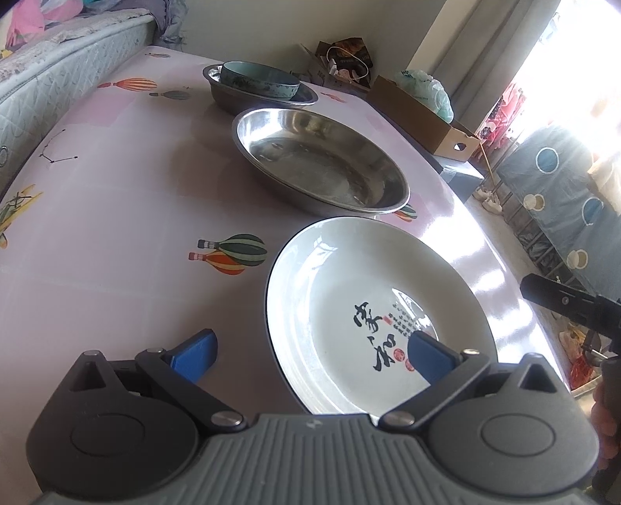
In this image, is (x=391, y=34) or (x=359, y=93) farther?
(x=391, y=34)

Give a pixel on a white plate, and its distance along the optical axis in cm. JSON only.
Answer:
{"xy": [361, 295], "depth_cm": 21.5}

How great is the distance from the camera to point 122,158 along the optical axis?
22.3 centimetres

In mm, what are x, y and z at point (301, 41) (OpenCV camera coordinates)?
(-64, -1374, 1539)

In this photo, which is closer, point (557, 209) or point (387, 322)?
point (387, 322)

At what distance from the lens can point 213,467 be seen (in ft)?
0.138

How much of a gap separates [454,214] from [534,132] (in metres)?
2.236

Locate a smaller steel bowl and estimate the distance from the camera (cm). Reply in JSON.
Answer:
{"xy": [232, 98], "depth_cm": 31.8}

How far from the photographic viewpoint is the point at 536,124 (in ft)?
5.533

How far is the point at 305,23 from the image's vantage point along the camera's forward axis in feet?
4.736

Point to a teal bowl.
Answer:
(259,80)

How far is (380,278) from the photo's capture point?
231 mm

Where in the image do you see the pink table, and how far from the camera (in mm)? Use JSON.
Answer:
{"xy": [114, 217], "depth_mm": 181}

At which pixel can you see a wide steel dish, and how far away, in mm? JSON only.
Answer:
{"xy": [322, 170], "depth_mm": 324}

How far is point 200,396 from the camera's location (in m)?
0.067

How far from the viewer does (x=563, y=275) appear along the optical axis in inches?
61.24

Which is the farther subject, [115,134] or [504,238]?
[504,238]

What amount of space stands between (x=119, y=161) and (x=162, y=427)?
0.832ft

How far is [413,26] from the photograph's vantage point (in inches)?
46.30

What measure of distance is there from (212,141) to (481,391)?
31.8 centimetres

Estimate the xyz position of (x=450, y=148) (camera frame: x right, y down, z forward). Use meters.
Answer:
(0.480, -0.364, 0.882)

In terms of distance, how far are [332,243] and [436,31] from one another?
5.190ft
